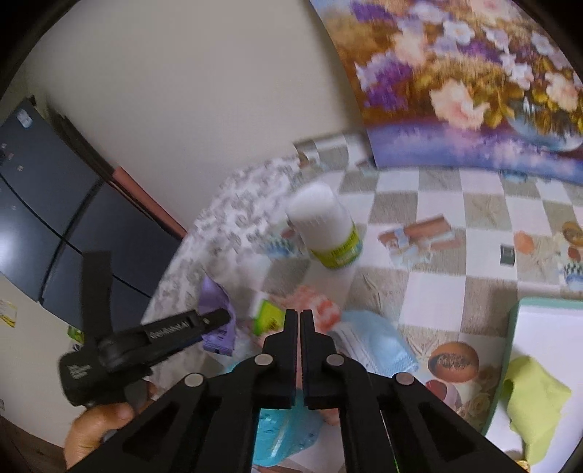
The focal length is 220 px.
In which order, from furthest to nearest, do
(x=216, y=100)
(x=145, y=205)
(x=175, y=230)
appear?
(x=175, y=230) → (x=145, y=205) → (x=216, y=100)

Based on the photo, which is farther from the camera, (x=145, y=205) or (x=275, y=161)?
(x=145, y=205)

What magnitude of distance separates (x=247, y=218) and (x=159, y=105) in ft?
1.770

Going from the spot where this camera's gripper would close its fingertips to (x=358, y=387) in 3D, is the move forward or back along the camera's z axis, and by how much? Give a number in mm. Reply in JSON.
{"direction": "back", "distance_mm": 66}

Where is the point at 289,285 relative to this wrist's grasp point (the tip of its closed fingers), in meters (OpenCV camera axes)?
(-0.009, 0.003, 0.175)

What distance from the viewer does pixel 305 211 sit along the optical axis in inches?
8.16

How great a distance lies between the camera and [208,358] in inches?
11.90

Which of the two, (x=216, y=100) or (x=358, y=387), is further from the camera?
(x=216, y=100)

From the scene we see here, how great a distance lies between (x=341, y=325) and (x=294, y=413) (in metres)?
0.079

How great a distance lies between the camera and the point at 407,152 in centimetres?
28.5

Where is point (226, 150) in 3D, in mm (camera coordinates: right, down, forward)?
(-212, -327, 608)

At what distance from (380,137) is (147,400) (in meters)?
0.421

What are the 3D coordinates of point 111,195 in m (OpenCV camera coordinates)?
(-1.081, -0.357, 0.945)

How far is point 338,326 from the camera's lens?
176 millimetres

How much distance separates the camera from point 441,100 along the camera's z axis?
19.8 cm

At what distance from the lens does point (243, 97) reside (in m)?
0.422

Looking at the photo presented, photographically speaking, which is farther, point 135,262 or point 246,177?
point 135,262

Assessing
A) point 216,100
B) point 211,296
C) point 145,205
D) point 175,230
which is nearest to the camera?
point 211,296

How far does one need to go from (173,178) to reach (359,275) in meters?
0.976

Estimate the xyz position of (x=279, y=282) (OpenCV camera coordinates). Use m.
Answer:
(-0.023, 0.037, 0.316)

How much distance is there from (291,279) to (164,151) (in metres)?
0.806

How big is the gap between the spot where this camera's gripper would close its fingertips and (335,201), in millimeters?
123

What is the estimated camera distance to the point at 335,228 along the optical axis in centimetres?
21.5

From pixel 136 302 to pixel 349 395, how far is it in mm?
1456

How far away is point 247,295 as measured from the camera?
0.333 meters

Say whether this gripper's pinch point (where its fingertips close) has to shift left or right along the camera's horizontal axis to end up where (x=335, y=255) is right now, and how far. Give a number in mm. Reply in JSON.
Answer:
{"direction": "right", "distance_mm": 41}

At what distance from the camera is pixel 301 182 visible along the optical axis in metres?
0.427
